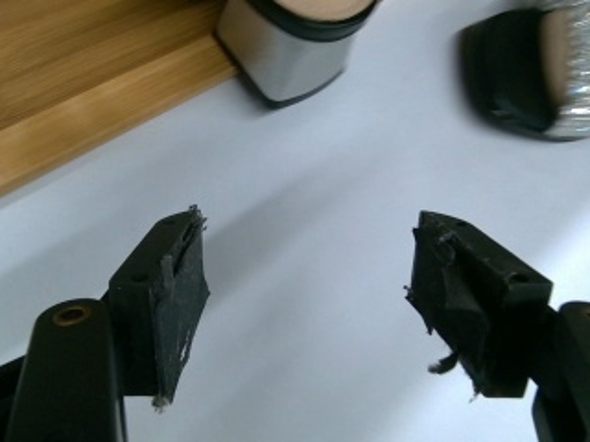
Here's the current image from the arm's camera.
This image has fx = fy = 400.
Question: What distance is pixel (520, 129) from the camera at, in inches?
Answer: 9.8 in.

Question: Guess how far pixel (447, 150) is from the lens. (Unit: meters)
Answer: 0.228 m.

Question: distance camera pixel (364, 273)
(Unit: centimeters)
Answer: 19.3 cm.

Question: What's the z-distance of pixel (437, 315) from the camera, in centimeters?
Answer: 9.1 cm.

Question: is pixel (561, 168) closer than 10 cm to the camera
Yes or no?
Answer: No.

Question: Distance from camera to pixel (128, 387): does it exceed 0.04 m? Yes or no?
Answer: Yes.

